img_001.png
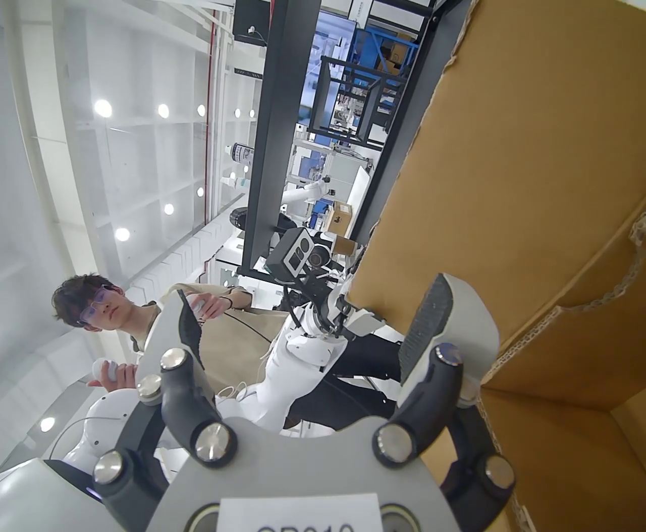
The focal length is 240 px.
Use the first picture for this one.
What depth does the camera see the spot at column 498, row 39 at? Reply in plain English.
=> Seen from the camera, the spot at column 498, row 39 lies at a depth of 0.106 m.
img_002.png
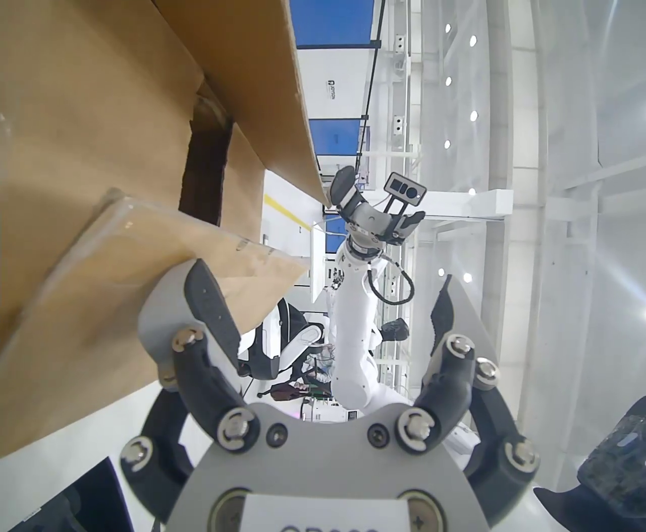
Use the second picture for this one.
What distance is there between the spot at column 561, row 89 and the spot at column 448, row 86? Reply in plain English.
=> The 3D distance between the spot at column 561, row 89 and the spot at column 448, row 86 comes to 2.489 m.
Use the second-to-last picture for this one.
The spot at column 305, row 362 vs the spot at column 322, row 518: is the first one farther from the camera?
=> yep
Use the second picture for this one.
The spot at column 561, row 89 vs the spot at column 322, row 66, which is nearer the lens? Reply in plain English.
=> From the camera's viewpoint, the closer of the spot at column 561, row 89 and the spot at column 322, row 66 is the spot at column 322, row 66.
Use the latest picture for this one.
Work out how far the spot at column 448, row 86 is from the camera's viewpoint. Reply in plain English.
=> The range from the camera to the spot at column 448, row 86 is 5.757 m.
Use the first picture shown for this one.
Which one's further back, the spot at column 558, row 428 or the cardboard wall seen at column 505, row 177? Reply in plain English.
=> Of the spot at column 558, row 428 and the cardboard wall seen at column 505, row 177, the one farther from the camera is the spot at column 558, row 428.
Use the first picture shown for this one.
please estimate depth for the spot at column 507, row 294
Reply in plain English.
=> The camera's distance to the spot at column 507, row 294 comes out to 0.152 m.
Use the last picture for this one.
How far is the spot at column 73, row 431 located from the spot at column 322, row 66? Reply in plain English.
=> In the real scene, the spot at column 73, row 431 and the spot at column 322, row 66 are separated by 3.408 m, point to point.
